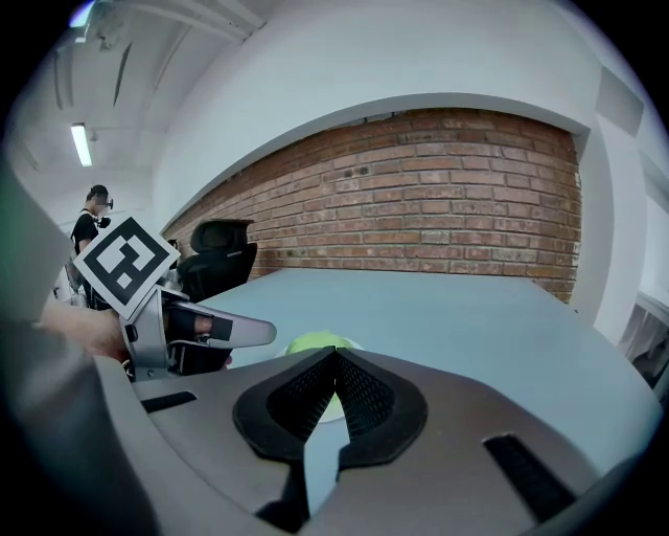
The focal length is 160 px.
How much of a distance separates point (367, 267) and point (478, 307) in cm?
45.2

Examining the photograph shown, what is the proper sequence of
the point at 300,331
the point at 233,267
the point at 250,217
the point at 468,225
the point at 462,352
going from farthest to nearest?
1. the point at 250,217
2. the point at 233,267
3. the point at 468,225
4. the point at 300,331
5. the point at 462,352

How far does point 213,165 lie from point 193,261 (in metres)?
0.798

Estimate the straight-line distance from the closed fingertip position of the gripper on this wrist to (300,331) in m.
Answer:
0.232

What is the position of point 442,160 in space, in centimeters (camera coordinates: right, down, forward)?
(39.7, -40.1, 45.6)

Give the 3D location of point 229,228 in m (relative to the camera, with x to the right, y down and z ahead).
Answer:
(-0.467, -0.172, 0.605)

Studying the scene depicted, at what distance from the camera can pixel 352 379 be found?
0.082m

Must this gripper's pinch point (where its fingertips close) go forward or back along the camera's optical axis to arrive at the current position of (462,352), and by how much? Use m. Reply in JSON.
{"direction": "forward", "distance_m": 0.093}

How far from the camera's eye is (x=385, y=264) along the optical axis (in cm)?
65.5

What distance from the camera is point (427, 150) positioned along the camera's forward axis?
1.536 ft

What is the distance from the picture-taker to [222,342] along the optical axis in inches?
4.39

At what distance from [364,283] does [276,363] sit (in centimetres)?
49.2

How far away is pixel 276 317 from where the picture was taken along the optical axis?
0.371 m

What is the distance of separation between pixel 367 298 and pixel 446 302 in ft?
0.703

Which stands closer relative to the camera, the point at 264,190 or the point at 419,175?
the point at 419,175

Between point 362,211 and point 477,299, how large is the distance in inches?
20.41

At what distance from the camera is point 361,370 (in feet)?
0.253

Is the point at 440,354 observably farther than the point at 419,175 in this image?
No

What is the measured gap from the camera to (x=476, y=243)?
47.8cm

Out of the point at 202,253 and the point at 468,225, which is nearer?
the point at 468,225

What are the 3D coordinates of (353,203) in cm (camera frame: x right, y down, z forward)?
(7.5, -27.6, 64.6)

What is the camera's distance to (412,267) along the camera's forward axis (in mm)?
608

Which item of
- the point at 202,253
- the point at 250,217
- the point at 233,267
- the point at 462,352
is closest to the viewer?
the point at 462,352

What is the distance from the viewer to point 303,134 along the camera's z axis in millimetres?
582

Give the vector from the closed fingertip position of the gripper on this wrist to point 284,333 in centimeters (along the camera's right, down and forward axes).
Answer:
(-10.1, 8.4, 20.2)

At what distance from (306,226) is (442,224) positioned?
23.90 inches

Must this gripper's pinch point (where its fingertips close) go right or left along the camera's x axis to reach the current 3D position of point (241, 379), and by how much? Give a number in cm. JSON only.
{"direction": "left", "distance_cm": 3.8}
